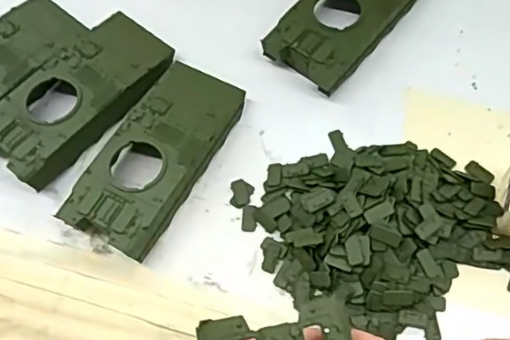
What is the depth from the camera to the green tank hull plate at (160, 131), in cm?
29.1
